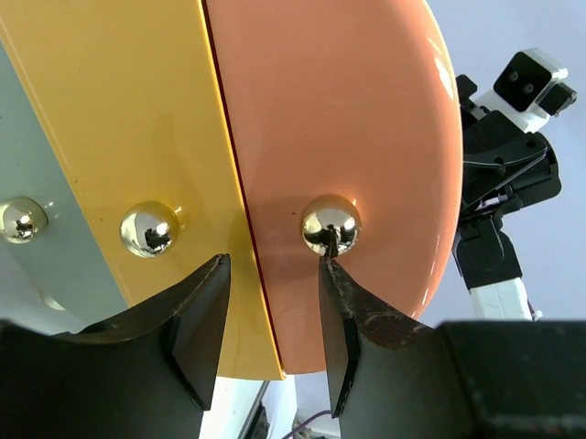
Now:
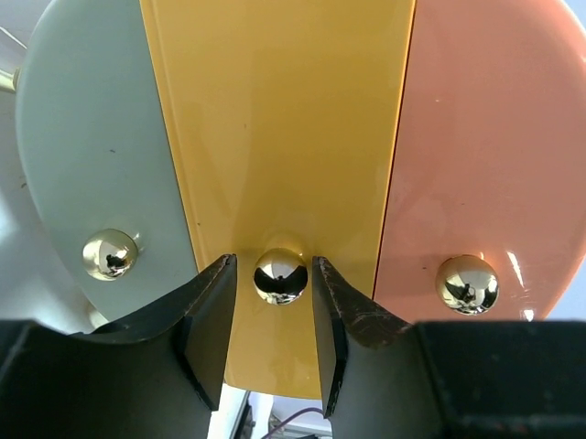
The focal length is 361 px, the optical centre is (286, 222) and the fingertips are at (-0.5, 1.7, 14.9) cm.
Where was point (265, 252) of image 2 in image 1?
[133, 206]
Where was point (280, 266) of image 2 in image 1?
[144, 217]
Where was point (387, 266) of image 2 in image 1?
[257, 214]
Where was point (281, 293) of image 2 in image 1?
[151, 245]
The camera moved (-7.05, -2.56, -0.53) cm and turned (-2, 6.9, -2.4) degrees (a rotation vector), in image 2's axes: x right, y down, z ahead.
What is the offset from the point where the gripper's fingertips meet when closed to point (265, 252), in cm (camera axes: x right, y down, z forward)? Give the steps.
In image 1: (133, 206)
Lens distortion: small
Without the rotation = (133, 206) rotated by (2, -6.9, 2.4) degrees = (79, 184)
Disparity in x = 79 − 265 = -186 px
Pixels from centre = 79 − 286 = -207 px
Depth = (focal length × move right − pixels from centre × move ahead) / disparity = (361 × (-7.05) − (-207) × (-0.53)) / (-186) = (-2545.05 − 109.71) / (-186) = -2654.76 / (-186) = 14.3 cm
Right of the camera = (x − centre x) × depth / focal length = (265 − 286) × 14.3 / 361 = -0.8 cm
Down from the camera = (y − centre y) × depth / focal length = (252 − 222) × 14.3 / 361 = 1.2 cm
Offset = (right, down, depth) − fingertips = (-0.8, 1.2, 14.3) − (-0.5, 1.7, 14.9) = (-0.3, -0.5, -0.6) cm
Between the fingers? yes
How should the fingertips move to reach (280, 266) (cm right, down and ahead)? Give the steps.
In image 1: (144, 217)
Lens distortion: small
Without the rotation = (144, 217) rotated by (2, -6.9, 2.4) degrees = (91, 196)
Disparity in x = 91 − 280 = -189 px
Pixels from centre = 91 − 286 = -195 px
Depth = (focal length × move right − pixels from centre × move ahead) / disparity = (361 × (-7.05) − (-195) × (-0.53)) / (-189) = (-2545.05 − 103.35) / (-189) = -2648.4 / (-189) = 14.0 cm
Right of the camera = (x − centre x) × depth / focal length = (280 − 286) × 14.0 / 361 = -0.2 cm
Down from the camera = (y − centre y) × depth / focal length = (266 − 222) × 14.0 / 361 = 1.7 cm
Offset = (right, down, depth) − fingertips = (-0.2, 1.7, 14.0) − (-0.5, 1.7, 14.9) = (0.3, 0.0, -0.9) cm
Between the fingers? yes
